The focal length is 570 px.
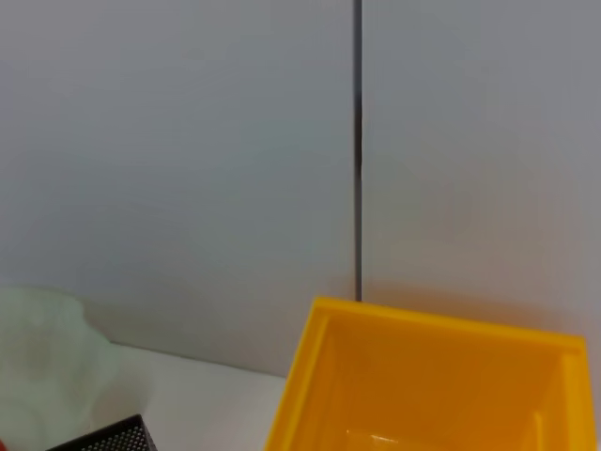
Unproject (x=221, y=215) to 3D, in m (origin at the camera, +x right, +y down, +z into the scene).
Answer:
(-0.050, -0.007, 0.330)

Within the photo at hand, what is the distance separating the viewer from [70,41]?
282 mm

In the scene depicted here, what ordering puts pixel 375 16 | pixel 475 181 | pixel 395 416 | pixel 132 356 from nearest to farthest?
pixel 375 16
pixel 475 181
pixel 395 416
pixel 132 356

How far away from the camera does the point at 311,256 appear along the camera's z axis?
331 mm

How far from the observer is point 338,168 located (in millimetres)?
285

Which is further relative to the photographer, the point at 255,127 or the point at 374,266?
the point at 374,266

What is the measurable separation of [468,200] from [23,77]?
0.240 meters

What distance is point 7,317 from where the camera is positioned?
431 mm

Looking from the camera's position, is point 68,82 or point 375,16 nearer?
point 375,16

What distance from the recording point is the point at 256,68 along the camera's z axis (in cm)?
26.2

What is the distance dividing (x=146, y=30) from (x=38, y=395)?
28.8 cm

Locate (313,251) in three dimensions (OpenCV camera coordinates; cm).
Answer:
(0.4, 1.4, 32.8)

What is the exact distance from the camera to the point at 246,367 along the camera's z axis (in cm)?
42.6

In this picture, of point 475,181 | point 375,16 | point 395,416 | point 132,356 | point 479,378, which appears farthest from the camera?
point 132,356

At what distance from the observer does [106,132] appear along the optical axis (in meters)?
0.313

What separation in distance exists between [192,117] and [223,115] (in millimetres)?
18

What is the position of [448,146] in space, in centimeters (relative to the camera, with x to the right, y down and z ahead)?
(6.5, -3.7, 26.4)

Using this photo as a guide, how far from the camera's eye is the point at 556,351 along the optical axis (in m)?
0.296

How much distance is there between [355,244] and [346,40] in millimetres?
116

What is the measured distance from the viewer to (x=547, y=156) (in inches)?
10.01

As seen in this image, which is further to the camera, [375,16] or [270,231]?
[270,231]

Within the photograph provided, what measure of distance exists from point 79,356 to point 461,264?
0.897ft

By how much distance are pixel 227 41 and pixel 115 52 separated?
0.200 ft
